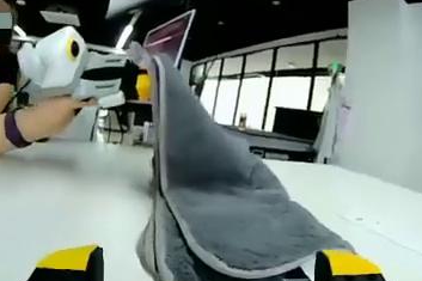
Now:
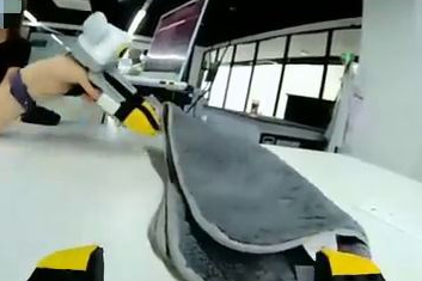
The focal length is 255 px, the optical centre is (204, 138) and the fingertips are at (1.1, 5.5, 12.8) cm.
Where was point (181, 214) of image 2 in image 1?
[168, 229]
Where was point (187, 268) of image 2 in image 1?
out of view
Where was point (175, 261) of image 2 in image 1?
[162, 275]
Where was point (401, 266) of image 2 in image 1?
[393, 274]
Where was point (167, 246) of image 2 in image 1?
[155, 262]
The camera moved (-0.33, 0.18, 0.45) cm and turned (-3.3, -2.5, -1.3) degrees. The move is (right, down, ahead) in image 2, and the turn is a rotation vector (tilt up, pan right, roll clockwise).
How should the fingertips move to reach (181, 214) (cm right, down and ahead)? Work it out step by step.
Same point in image 1: (168, 229)
Lens distortion: small
Corrected for the turn = (168, 229) rotated by (3.3, 2.5, 1.3) degrees = (178, 212)
Parallax in x = 178 - 181 = -3 px, too small to triangulate
Depth by eye ≈ 19.5 cm
Right of the camera ≈ -1.9 cm
Down from the camera ≈ 6.1 cm
Offset = (right, down, depth) - fingertips = (-1.9, 6.1, 19.5) - (1.1, 5.5, 12.8) = (-3.0, 0.6, 6.7) cm
Between the fingers? no
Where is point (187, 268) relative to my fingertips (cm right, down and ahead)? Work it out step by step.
Same point in image 1: out of view, so can't triangulate
Depth by eye ≈ 14.6 cm
Right of the camera ≈ -1.1 cm
Down from the camera ≈ 8.3 cm
Offset = (right, down, depth) - fingertips = (-1.1, 8.3, 14.6) - (1.1, 5.5, 12.8) = (-2.2, 2.8, 1.8) cm
Between the fingers? no
